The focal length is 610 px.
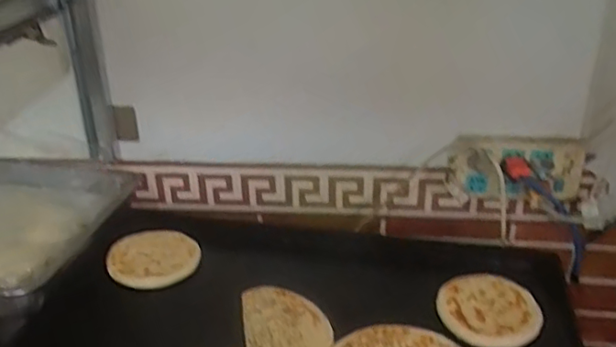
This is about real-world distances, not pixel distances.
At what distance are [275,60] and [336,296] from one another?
1.377 ft

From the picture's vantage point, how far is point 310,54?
41.50 inches

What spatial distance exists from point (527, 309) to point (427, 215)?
286 millimetres

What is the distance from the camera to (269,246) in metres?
1.003

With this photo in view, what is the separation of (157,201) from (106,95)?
0.656 feet

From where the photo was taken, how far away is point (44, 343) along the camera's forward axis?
960 millimetres

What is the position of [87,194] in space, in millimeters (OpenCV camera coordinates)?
(-383, 36, 1065)

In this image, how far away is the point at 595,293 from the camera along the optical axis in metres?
1.096

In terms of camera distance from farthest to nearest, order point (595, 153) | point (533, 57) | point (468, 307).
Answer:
1. point (533, 57)
2. point (595, 153)
3. point (468, 307)

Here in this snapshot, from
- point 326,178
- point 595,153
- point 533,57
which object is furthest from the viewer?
point 533,57

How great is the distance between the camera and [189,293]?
3.283 feet

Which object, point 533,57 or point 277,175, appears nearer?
point 277,175

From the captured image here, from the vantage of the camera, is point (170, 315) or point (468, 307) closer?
point (468, 307)

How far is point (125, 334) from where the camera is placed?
0.990 metres

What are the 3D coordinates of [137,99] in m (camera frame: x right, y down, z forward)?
(-0.299, -0.130, 1.075)

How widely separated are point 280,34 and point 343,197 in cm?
29.7

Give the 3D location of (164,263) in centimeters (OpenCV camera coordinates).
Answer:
(-20.9, 13.1, 89.4)

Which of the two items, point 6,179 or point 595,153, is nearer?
point 595,153

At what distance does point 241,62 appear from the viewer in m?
1.078

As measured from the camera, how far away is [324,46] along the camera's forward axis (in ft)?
3.394

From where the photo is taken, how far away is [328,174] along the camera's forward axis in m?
1.035

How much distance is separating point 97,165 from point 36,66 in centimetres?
25.5

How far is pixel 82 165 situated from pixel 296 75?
0.411 meters
